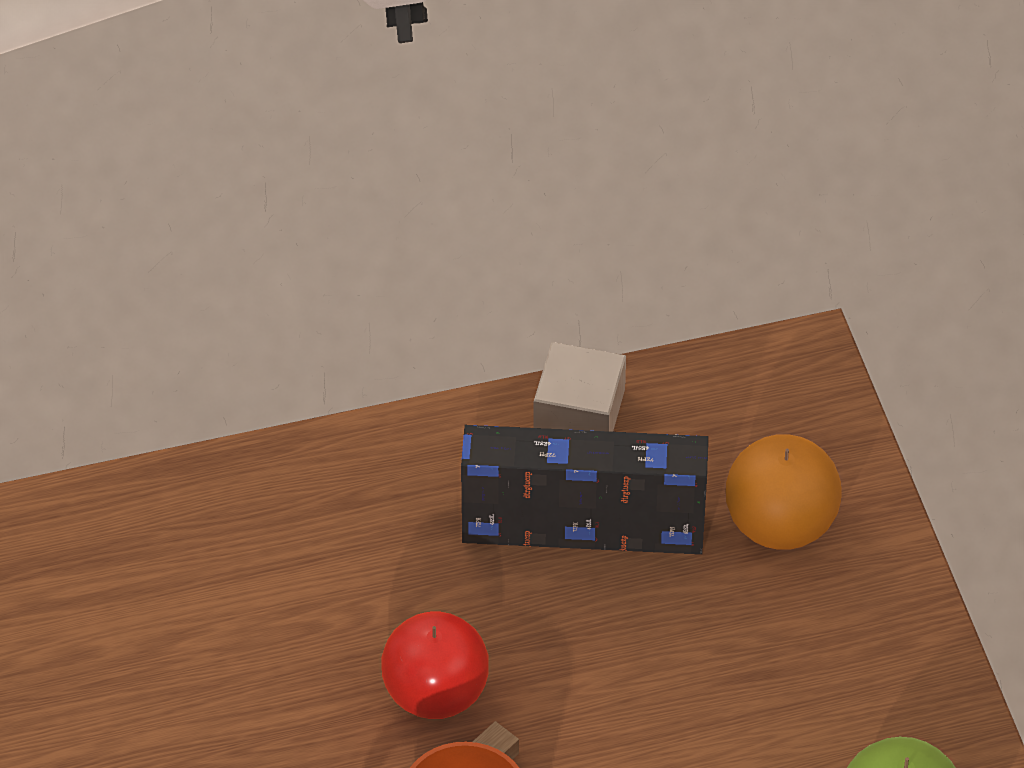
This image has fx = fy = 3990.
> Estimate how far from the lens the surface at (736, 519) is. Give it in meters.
approximately 2.77 meters
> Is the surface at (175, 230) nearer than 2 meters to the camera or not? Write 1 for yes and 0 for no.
0
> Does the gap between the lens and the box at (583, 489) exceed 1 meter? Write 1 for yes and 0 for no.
1
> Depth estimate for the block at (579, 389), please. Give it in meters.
approximately 2.84 meters
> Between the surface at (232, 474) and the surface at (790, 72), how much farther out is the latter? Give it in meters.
approximately 1.19 meters
